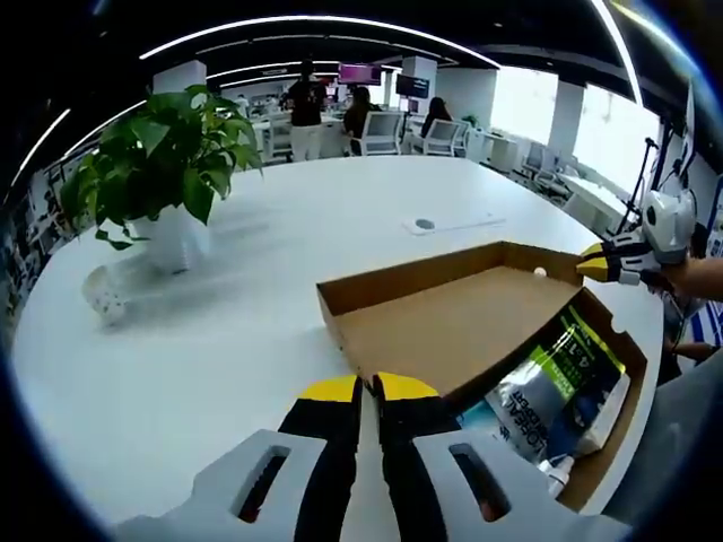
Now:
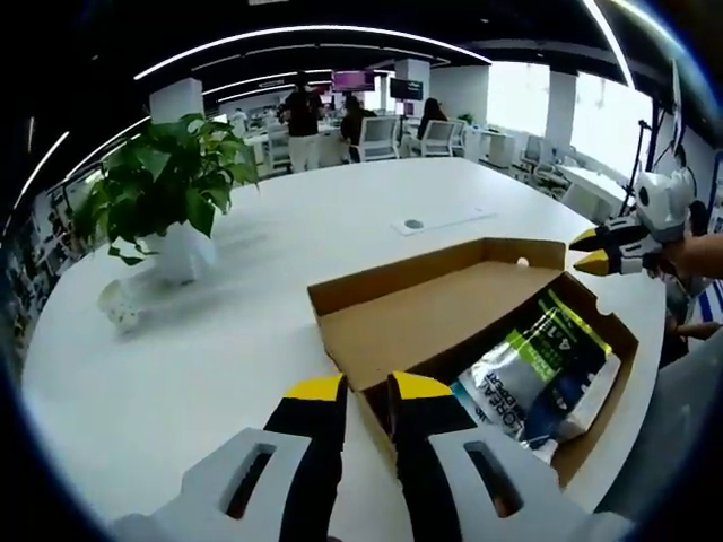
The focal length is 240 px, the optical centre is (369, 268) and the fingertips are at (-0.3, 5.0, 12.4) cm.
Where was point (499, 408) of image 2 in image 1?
[523, 427]
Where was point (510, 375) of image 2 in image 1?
[534, 393]
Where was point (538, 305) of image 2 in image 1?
[560, 321]
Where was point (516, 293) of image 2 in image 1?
[541, 307]
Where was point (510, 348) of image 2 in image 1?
[534, 365]
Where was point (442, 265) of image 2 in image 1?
[458, 269]
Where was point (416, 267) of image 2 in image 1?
[432, 268]
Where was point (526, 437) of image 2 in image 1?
[548, 456]
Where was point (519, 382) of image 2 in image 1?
[542, 400]
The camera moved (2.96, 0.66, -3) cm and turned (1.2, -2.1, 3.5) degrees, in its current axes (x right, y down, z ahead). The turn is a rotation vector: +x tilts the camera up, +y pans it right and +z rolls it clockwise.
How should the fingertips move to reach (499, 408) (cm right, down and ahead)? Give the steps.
Match in image 1: (523, 427)
Lens distortion: too large to triangulate
Depth ≈ 16.0 cm
Right of the camera ≈ 11.3 cm
Down from the camera ≈ 12.2 cm
Offset = (right, down, depth) − fingertips = (11.3, 12.2, 16.0) − (-0.3, 5.0, 12.4) = (11.6, 7.2, 3.6) cm
Would the fingertips close on that exact spot? no
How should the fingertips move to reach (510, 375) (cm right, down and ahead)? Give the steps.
Match in image 1: (534, 393)
Lens distortion: too large to triangulate
Depth ≈ 17.6 cm
Right of the camera ≈ 12.9 cm
Down from the camera ≈ 9.8 cm
Offset = (right, down, depth) − fingertips = (12.9, 9.8, 17.6) − (-0.3, 5.0, 12.4) = (13.2, 4.8, 5.2) cm
Would the fingertips close on that exact spot? no
